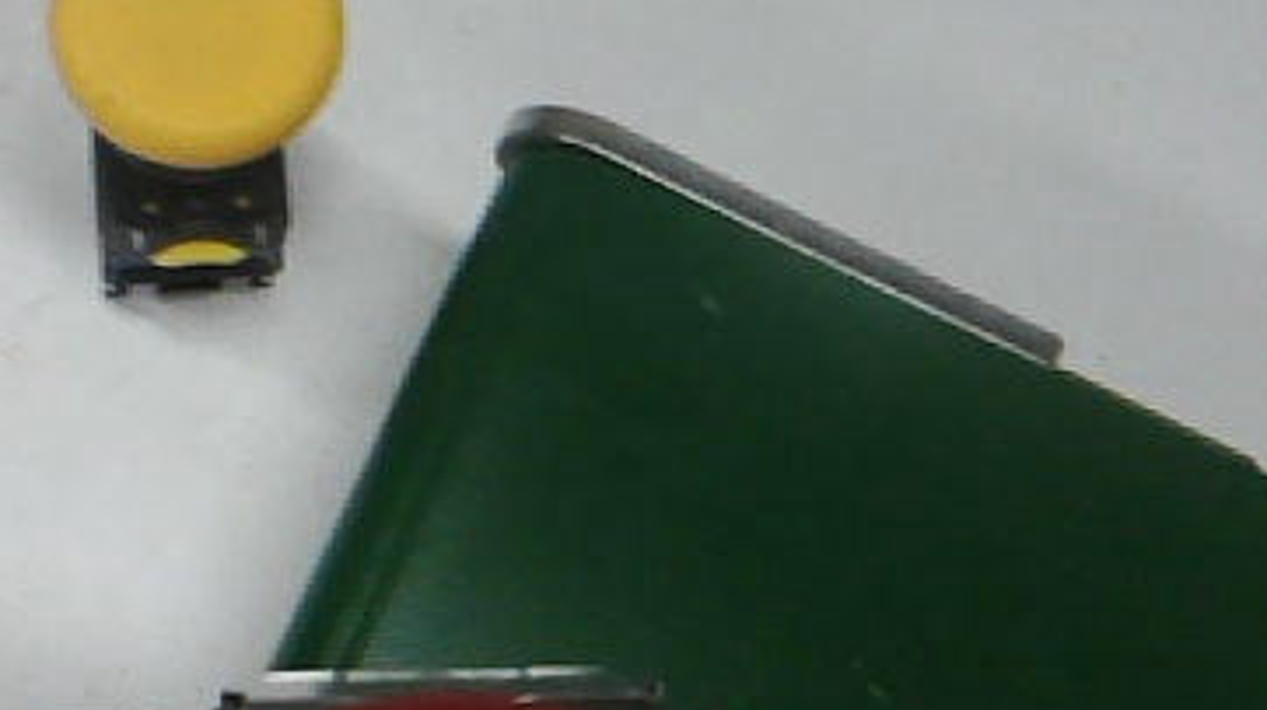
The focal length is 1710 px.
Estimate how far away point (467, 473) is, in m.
0.222
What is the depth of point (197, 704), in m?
0.279
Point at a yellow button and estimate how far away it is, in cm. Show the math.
Position in the image: (197, 5)
Edges: (50, 26), (341, 26)
Size in pixels = 341 − 50 = 291 px
True size ≈ 3.7 cm
Distance from the camera = focal length × true size ÷ size in pixels = 1710 × 3.7 ÷ 291 = 21.7 cm
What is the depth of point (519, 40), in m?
0.312
